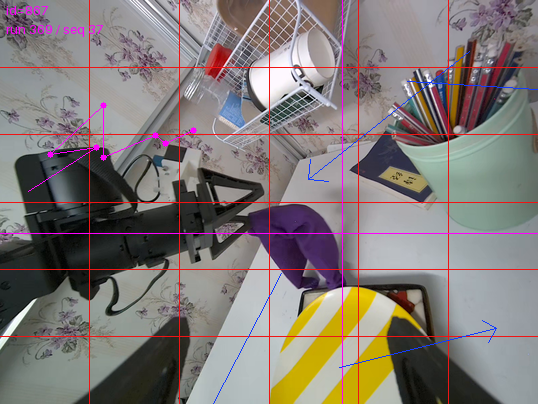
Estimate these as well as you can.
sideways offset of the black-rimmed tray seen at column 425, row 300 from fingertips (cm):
16.6 to the right
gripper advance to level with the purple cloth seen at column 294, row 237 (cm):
23.5
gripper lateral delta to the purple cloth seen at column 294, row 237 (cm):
1.4 to the right
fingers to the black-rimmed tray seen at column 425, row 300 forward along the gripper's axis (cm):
12.9
